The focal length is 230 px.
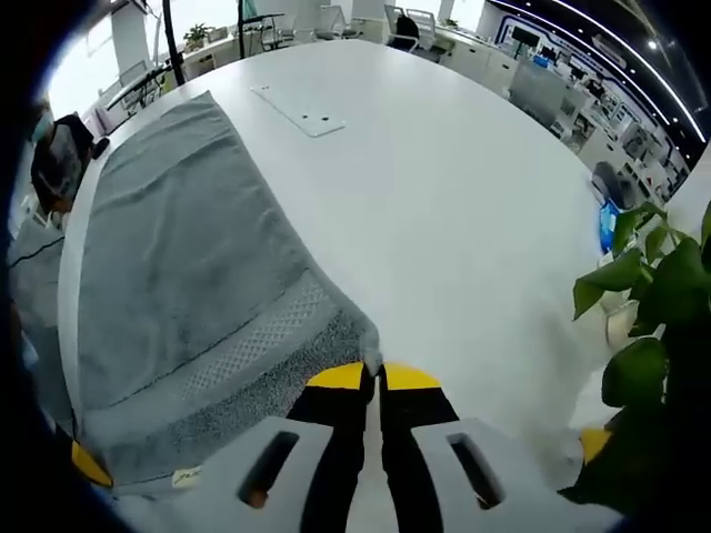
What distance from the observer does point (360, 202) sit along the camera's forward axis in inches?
9.06

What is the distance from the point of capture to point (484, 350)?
0.17m

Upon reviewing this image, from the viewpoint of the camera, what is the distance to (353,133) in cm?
28.9

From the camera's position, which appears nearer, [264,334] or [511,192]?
[264,334]

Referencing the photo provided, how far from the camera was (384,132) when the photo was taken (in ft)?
0.97

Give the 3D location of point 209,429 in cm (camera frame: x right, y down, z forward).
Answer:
(-9.8, 10.8, 9.2)

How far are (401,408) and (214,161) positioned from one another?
283 millimetres

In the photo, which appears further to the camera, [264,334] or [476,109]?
[476,109]

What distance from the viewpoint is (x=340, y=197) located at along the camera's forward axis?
231mm

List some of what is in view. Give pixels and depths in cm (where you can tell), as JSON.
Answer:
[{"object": "towel", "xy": [189, 278], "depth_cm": 14.3}, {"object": "green plant", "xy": [656, 300]}, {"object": "white table", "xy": [444, 211], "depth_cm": 23.5}]

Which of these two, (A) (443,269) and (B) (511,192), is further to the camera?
(B) (511,192)

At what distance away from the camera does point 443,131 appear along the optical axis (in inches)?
12.56

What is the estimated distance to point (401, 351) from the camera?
6.56 inches

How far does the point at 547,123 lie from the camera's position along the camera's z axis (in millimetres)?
1271

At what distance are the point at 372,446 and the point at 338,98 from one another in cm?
47.8

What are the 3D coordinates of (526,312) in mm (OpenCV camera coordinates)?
(158, 54, 188)

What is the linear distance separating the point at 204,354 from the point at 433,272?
19.2 centimetres

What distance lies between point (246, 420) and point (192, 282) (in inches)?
4.18
